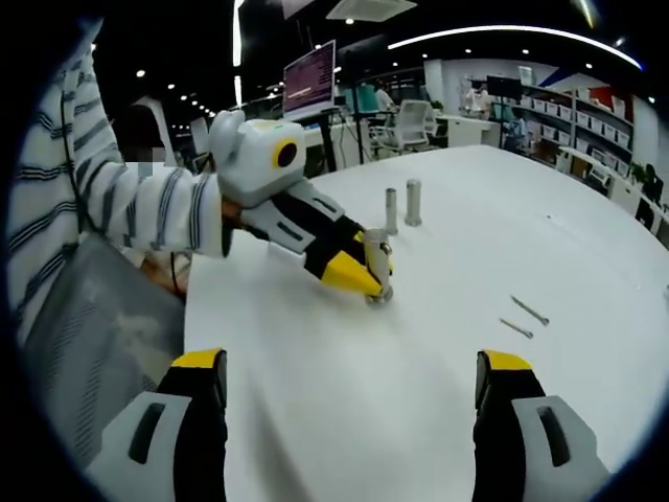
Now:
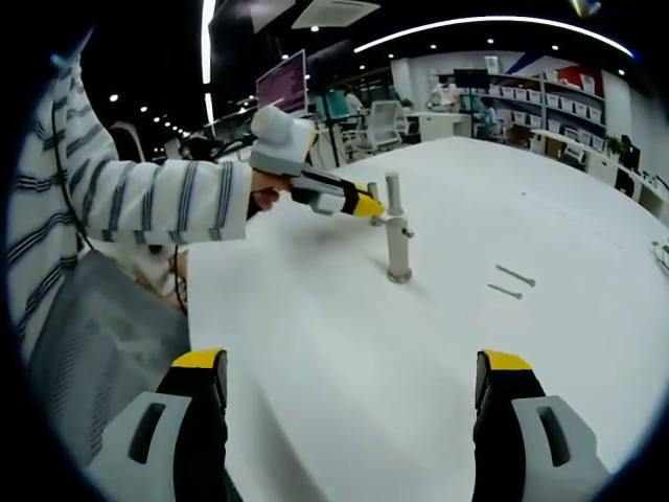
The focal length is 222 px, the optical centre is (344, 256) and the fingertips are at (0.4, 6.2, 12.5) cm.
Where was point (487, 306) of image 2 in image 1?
[497, 338]
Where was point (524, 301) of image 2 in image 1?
[534, 341]
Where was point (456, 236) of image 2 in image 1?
[473, 258]
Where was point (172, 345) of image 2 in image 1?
[169, 330]
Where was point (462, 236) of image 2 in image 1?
[479, 259]
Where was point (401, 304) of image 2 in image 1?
[406, 324]
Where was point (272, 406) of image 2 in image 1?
[268, 403]
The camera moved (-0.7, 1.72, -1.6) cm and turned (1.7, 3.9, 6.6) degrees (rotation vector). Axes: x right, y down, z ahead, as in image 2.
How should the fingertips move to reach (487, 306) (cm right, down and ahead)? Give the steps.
Same point in image 1: (497, 338)
Lens distortion: too large to triangulate
Estimated depth ~ 17.3 cm
Right of the camera ~ 13.4 cm
Down from the camera ~ 4.7 cm
Offset = (right, down, depth) - fingertips = (13.4, 4.7, 17.3) - (0.4, 6.2, 12.5) = (13.0, -1.5, 4.8) cm
Between the fingers? no
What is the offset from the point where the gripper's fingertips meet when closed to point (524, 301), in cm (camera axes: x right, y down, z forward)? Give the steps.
Same point in image 1: (534, 341)
Lens distortion: too large to triangulate
Estimated depth ~ 16.2 cm
Right of the camera ~ 17.7 cm
Down from the camera ~ 4.5 cm
Offset = (right, down, depth) - fingertips = (17.7, 4.5, 16.2) - (0.4, 6.2, 12.5) = (17.3, -1.7, 3.7) cm
Between the fingers? no
